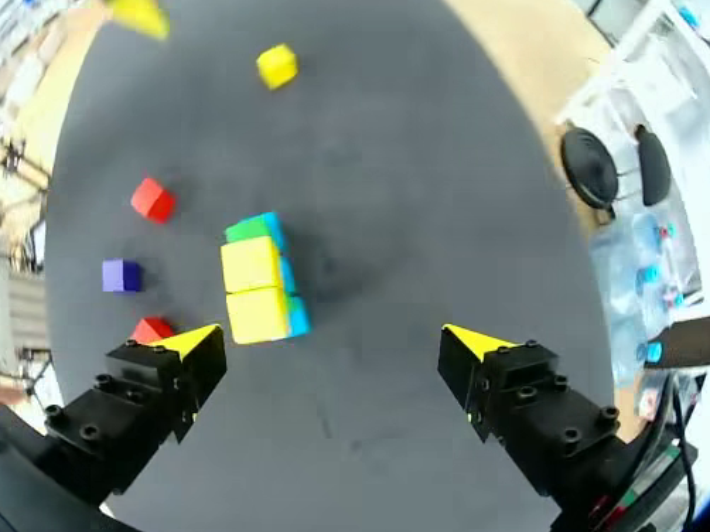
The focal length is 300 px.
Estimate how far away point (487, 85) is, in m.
0.329
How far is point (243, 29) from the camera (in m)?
0.351
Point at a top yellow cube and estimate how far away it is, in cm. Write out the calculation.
Location: (251, 262)
Opposite edges: (247, 240), (254, 289)
Size in pixels = √((254 − 247)² + (289 − 240)²) = 49 px
Real size ≈ 3.0 cm
Distance = focal length × real size ÷ size in pixels = 300 × 3.0 ÷ 49 = 18.4 cm
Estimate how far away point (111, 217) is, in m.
0.269
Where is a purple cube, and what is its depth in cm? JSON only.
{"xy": [122, 276], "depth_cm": 22.2}
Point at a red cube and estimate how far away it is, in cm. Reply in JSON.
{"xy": [153, 200], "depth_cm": 24.4}
